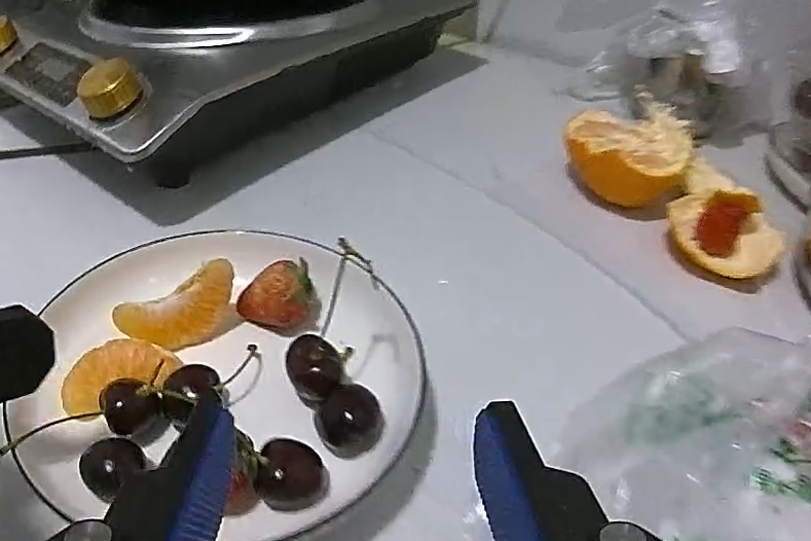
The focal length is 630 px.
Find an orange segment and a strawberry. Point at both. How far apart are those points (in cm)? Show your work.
Orange segment: pixel (194, 313), depth ≈ 29.4 cm
Strawberry: pixel (280, 298), depth ≈ 29.7 cm
Offset across the image ≈ 4.1 cm
Depth offset = 29.7 - 29.4 = 0.3 cm
Straight-line distance = sqrt(offset across the image^2 + depth offset^2) = sqrt(4.1^2 + 0.3^2) = 4.1 cm
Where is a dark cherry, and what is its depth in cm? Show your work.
Pixel: (291, 479)
Edges: (257, 474), (326, 474)
Size in pixels = 326 - 257 = 69 px
True size ≈ 2.6 cm
Distance from the camera = focal length * true size / size in pixels = 630 * 2.6 / 69 = 23.7 cm
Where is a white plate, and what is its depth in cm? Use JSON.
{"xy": [371, 322], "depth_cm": 29.7}
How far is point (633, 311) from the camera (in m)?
0.341
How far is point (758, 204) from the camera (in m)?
0.355
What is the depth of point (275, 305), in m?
0.297
